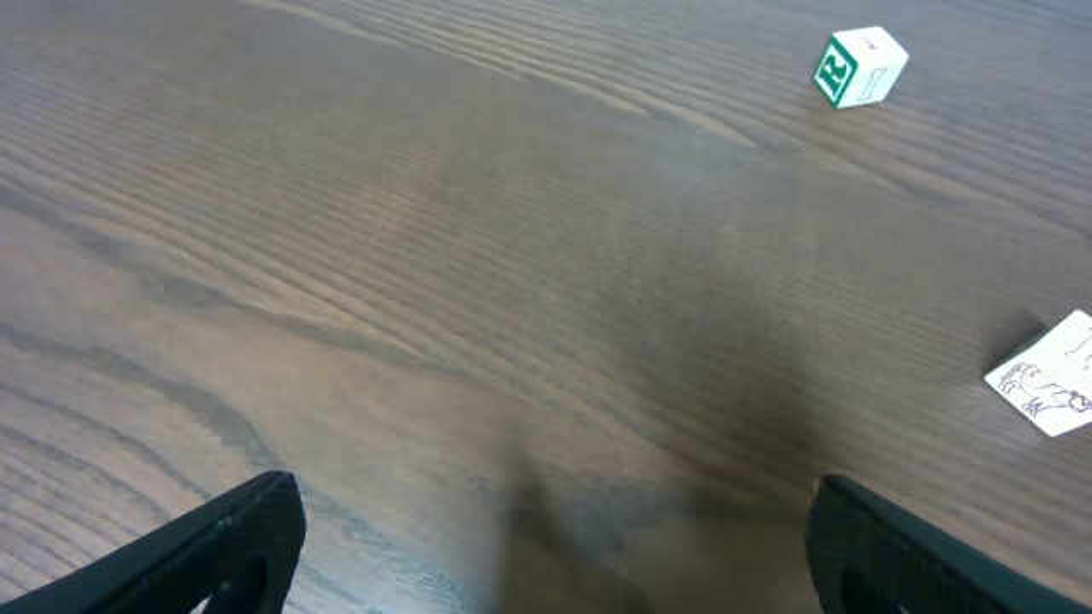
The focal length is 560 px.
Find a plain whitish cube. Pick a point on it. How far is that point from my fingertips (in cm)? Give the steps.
Where the fingertips would meet: pixel (544, 504), depth ≈ 9.5 cm
Plain whitish cube: pixel (862, 62), depth ≈ 29.0 cm
Ahead = object depth - fingertip depth = 29.0 - 9.5 = 19.5 cm
Right of the fingertips ≈ 16.6 cm
Down from the fingertips ≈ -16.3 cm
Straight-line distance = sqrt(ahead^2 + right^2 + down^2) = sqrt(19.5^2 + 16.6^2 + (-16.3)^2) = 30.4 cm
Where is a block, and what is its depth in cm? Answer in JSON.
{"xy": [1041, 377], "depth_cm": 20.3}
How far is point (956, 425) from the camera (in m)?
0.21
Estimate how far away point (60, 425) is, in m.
0.21
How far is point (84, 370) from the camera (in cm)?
22.5
